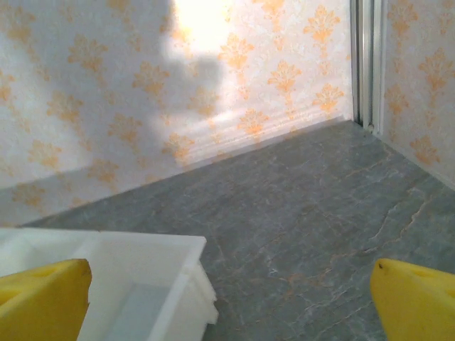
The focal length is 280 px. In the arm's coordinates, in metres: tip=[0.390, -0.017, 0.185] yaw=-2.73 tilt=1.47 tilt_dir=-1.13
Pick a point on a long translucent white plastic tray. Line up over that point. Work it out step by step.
Long translucent white plastic tray: at (152, 294)
Spot straight below the gripper: below the image
Gap right in the image ≈ -0.131 m
Gap up in the image ≈ 0.116 m
Image right, in the arm's axes = (cos(yaw), sin(yaw)) = (cos(-2.73), sin(-2.73)) = (-0.916, -0.400)
Image up, in the arm's axes = (-sin(yaw), cos(yaw)) = (0.400, -0.916)
Move = gap right × image right + gap up × image up = -0.131 × (-0.916, -0.400) + 0.116 × (0.400, -0.916) = (0.166, -0.054) m
New position = tip + move = (0.390, -0.017) + (0.166, -0.054) = (0.556, -0.071) m
Length of the move = √(0.166² + (-0.054)²) = 0.175 m
Lined up before moving (within 0.02 m)? 0.175 ≥ 0.02, so no
